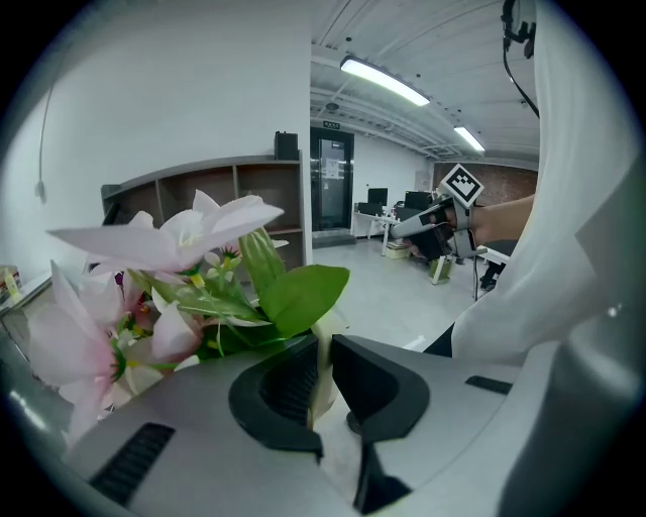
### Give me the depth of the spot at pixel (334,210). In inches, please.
About 151.1 inches from the camera.

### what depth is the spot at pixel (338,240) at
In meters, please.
The camera is 3.631 meters from the spot at pixel (338,240).

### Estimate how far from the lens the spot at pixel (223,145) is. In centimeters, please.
Close to 51.0 centimeters.

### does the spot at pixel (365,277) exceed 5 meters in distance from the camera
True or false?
false

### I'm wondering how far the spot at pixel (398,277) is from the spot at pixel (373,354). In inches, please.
Estimated: 98.0 inches.

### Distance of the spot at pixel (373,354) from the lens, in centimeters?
Its depth is about 6.9 centimeters.

